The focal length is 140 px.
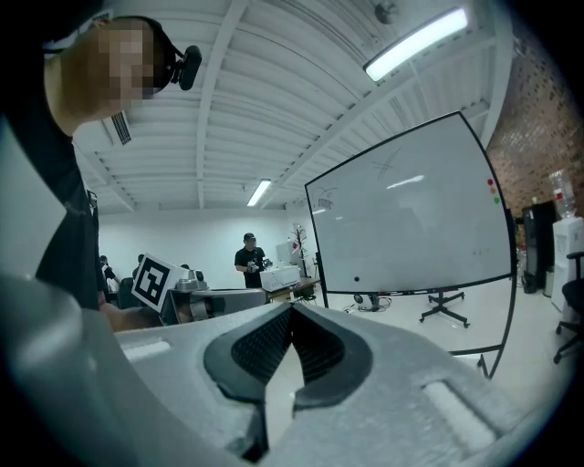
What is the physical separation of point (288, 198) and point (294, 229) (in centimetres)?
100.7

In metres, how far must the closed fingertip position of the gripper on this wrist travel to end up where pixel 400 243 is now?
0.806

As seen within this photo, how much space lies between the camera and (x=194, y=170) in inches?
82.76

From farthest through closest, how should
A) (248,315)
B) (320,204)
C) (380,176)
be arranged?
(320,204) → (380,176) → (248,315)

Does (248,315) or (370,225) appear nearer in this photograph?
(248,315)

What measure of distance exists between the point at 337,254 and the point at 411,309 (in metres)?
1.857

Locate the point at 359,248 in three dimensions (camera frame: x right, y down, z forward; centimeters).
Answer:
(42.2, 9.0, 82.7)

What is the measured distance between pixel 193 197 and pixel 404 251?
155.02 inches

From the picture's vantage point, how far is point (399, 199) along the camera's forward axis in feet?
2.103

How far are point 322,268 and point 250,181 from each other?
8.891 ft

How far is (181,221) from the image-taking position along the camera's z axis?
2907 mm

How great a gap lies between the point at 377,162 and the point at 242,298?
0.947 metres

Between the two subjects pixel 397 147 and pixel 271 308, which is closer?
pixel 271 308

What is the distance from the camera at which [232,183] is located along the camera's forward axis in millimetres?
2873

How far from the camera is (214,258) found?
3.162 metres

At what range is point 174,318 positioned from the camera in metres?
0.134

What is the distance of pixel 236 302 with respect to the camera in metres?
0.174

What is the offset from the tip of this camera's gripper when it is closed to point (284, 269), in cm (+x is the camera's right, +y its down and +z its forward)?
(-10.2, 39.6, 162.1)

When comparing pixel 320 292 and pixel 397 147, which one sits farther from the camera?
pixel 320 292

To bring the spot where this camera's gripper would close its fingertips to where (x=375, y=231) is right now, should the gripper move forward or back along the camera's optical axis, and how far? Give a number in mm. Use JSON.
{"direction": "forward", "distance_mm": 641}

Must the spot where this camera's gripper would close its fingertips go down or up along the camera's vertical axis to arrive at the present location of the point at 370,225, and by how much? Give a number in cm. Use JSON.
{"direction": "up", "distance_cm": 10.6}

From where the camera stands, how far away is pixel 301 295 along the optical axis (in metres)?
3.346

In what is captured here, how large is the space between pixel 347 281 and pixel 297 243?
2.776 m

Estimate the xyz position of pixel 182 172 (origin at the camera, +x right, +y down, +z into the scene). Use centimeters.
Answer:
(-206.8, -115.2, 204.5)

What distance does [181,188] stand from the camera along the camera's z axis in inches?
95.76

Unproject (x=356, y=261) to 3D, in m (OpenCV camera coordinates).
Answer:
(0.411, 0.175, 0.839)

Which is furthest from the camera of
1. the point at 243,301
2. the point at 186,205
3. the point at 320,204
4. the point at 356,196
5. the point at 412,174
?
the point at 186,205
